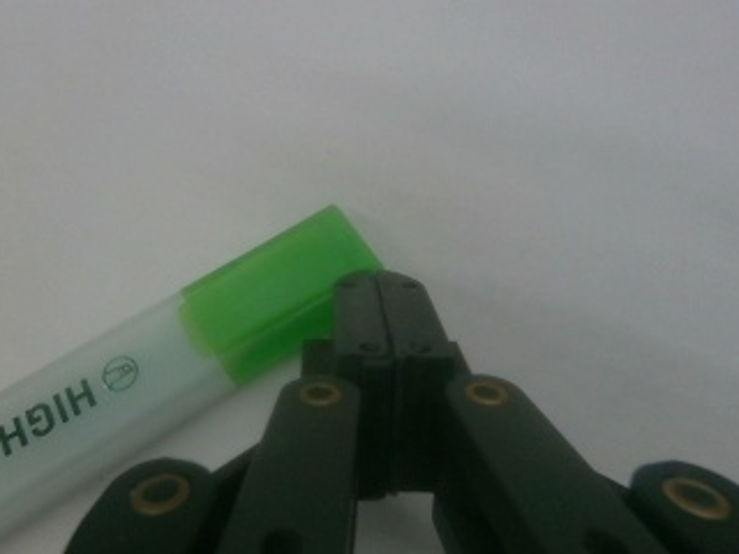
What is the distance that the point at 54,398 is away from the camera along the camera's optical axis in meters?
0.103

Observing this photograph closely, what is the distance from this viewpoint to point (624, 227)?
130mm

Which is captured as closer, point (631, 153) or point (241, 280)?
point (241, 280)

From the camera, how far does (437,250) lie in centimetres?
12.6

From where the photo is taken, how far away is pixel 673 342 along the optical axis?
11.9cm

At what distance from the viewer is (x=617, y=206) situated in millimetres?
132

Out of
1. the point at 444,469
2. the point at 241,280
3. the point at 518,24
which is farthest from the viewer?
the point at 518,24

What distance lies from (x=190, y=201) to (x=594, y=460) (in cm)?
11.2

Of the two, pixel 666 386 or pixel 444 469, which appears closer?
pixel 444 469

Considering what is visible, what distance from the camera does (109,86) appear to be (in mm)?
143

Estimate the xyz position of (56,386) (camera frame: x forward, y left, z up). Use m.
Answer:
(0.104, 0.068, -0.024)

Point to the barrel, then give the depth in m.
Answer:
(33, 444), 0.099 m

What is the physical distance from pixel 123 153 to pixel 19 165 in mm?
30

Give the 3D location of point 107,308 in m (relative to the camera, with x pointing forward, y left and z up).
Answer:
(0.117, 0.064, -0.008)

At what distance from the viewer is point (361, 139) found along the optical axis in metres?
0.138

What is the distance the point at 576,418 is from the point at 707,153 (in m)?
0.082

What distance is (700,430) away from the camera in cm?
11.2

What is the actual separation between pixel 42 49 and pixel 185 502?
6.23 inches
